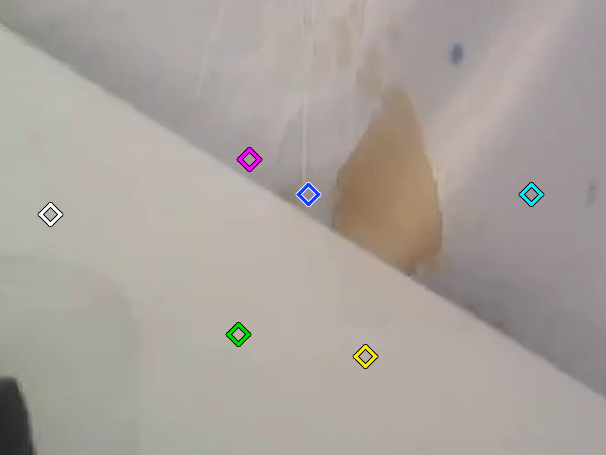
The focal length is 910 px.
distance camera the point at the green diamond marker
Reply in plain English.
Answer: Its depth is about 21.4 inches.
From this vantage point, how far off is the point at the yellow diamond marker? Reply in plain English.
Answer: Roughly 20.7 inches.
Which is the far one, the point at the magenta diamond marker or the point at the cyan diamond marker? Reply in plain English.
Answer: The point at the magenta diamond marker.
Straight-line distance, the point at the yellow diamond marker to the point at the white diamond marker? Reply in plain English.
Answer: Close to 10.9 inches.
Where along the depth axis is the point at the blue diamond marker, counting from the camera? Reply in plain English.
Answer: About 27.0 inches from the camera.
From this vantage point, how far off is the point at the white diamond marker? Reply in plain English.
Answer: Around 26.7 inches.
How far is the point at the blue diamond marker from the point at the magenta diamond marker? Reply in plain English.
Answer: 2.9 inches or so.
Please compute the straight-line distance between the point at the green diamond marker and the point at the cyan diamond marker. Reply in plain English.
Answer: 7.6 inches
